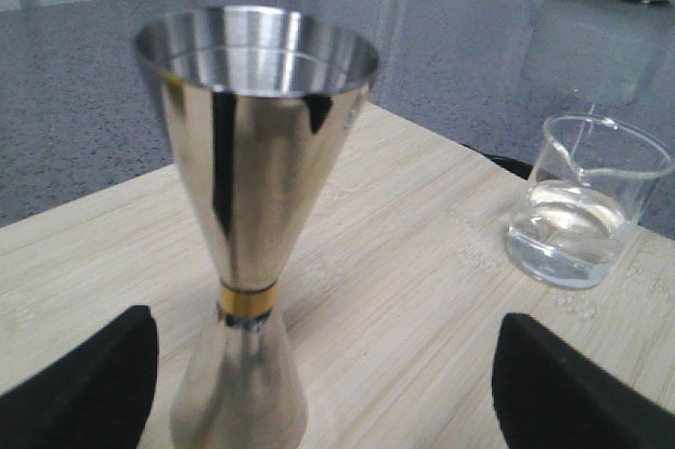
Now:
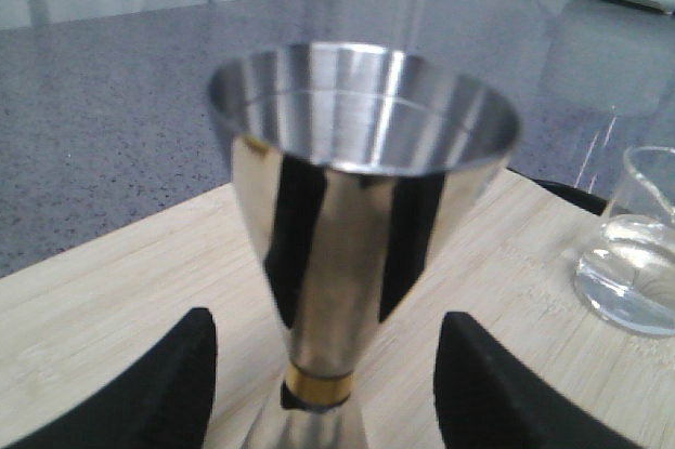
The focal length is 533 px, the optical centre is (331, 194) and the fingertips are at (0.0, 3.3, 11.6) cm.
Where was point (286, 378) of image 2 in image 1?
[218, 296]
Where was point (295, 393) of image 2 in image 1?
[226, 308]
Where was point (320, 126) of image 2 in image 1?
[235, 77]
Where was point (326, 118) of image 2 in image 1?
[241, 71]
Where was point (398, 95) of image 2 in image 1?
[297, 50]
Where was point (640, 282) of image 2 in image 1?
[564, 242]
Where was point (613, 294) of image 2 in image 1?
[539, 253]
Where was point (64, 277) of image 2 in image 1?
[42, 233]
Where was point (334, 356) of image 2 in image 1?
[254, 269]
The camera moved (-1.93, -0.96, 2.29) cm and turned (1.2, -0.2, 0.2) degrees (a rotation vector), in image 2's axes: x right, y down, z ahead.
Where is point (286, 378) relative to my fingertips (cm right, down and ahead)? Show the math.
Same point in image 1: (218, 296)
Lens distortion: small
Corrected for the turn = (218, 296) rotated by (-1.2, 0.2, -0.2) degrees = (220, 308)
Parallax in y = 308 − 378 = -70 px
Pixels from centre = 308 − 194 = 114 px
Depth = (focal length × move down − pixels from centre × move ahead) ÷ parallax = (533 × (-0.96) − 114 × 2.29) ÷ (-70) = (-511.68 − 261.06) ÷ (-70) = -772.74 ÷ (-70) = 11.0 cm
Right of the camera = (x − centre x) × depth ÷ focal length = (286 − 331) × 11.0 ÷ 533 = -0.9 cm
Down from the camera = (y − centre y) × depth ÷ focal length = (378 − 194) × 11.0 ÷ 533 = 3.8 cm
From the fingertips = (right, down, depth) − fingertips = (-0.9, 3.8, 11.0) − (0.0, 3.3, 11.6) = (-0.9, 0.5, -0.6) cm
Would closing now pinch that exact spot? yes
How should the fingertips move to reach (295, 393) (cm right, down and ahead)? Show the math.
Same point in image 1: (226, 308)
Lens distortion: small
Corrected for the turn = (226, 308) rotated by (-1.2, 0.2, -0.2) degrees = (228, 320)
Parallax in y = 320 − 393 = -73 px
Pixels from centre = 320 − 194 = 126 px
Depth = (focal length × move down − pixels from centre × move ahead) ÷ parallax = (533 × (-0.96) − 126 × 2.29) ÷ (-73) = (-511.68 − 288.54) ÷ (-73) = -800.22 ÷ (-73) = 11.0 cm
Right of the camera = (x − centre x) × depth ÷ focal length = (295 − 331) × 11.0 ÷ 533 = -0.7 cm
Down from the camera = (y − centre y) × depth ÷ focal length = (393 − 194) × 11.0 ÷ 533 = 4.1 cm
From the fingertips = (right, down, depth) − fingertips = (-0.7, 4.1, 11.0) − (0.0, 3.3, 11.6) = (-0.7, 0.8, -0.6) cm
Would closing now pinch that exact spot? yes
